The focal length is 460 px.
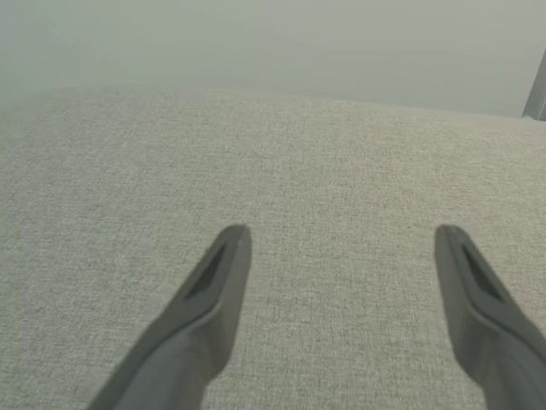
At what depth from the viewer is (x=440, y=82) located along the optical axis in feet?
2.36

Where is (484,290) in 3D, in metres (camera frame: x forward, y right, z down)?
(0.083, 0.041, 0.016)

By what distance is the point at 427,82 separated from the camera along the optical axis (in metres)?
0.72

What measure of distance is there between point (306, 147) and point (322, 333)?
17.1 cm

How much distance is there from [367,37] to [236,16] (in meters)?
0.20

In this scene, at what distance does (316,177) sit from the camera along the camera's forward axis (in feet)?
1.02

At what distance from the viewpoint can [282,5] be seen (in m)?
0.68

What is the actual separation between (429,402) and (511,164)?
0.723 feet

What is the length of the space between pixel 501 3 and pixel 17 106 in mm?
634

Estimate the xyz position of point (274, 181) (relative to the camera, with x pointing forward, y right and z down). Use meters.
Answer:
(0.309, 0.002, -0.015)

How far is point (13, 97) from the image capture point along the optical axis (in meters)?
0.82

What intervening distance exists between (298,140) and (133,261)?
163mm

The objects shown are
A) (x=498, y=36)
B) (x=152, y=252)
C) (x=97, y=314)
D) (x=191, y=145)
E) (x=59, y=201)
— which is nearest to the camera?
(x=97, y=314)

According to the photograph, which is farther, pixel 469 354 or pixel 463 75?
pixel 463 75

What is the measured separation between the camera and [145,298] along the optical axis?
0.756 feet

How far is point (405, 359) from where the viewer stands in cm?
19.9

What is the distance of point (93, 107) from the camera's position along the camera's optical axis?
418mm

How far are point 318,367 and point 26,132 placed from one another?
306 millimetres

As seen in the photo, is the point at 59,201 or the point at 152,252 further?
the point at 59,201

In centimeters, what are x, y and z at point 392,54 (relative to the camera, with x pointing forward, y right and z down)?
(70.3, 18.8, -23.5)

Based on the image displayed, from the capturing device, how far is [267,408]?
0.605ft

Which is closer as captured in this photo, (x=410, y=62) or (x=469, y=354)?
(x=469, y=354)

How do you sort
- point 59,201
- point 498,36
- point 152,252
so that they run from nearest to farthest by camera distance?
point 152,252 < point 59,201 < point 498,36
